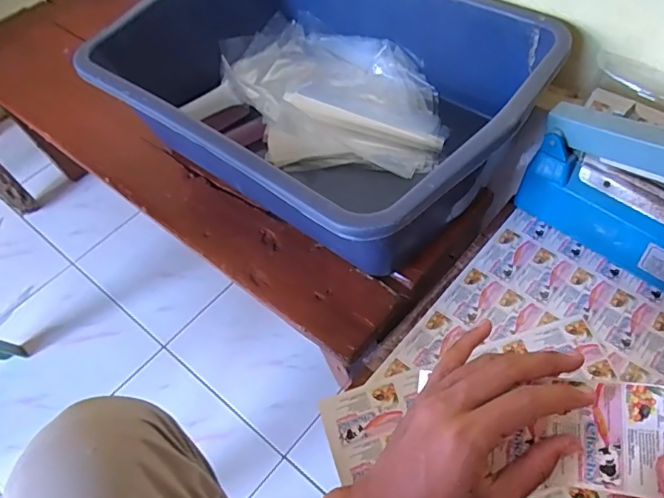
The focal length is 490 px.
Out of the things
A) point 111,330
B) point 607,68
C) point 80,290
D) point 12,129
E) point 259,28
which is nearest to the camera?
point 607,68

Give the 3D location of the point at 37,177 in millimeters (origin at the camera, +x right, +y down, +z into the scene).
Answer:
(-663, -160, 1242)

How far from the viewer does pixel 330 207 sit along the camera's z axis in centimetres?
42.3

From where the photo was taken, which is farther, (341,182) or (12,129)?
(12,129)

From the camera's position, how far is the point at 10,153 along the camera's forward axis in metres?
1.34

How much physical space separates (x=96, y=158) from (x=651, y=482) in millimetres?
987

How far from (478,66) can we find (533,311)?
0.34 m

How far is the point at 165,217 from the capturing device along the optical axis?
684 millimetres

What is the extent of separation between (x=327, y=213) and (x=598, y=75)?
14.89 inches

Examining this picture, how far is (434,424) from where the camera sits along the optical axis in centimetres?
27.4

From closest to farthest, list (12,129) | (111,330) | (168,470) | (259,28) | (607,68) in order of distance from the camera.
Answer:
(168,470) → (607,68) → (259,28) → (111,330) → (12,129)

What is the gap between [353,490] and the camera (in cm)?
30.6

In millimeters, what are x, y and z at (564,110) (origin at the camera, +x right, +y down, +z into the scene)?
(228, -135, 461)

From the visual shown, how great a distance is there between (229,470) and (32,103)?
0.67 meters

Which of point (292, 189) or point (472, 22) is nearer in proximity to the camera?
point (292, 189)

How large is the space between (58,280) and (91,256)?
0.07 meters

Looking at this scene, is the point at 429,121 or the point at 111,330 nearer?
the point at 429,121

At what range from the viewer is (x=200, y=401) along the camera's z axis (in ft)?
2.73

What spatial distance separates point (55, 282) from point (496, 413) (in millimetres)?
990

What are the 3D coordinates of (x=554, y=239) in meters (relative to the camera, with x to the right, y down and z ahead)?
(0.248, -0.010, 0.520)

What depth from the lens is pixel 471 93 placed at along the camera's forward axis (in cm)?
65.5

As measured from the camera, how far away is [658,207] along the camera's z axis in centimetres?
42.9

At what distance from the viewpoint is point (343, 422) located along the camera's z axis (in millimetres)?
454
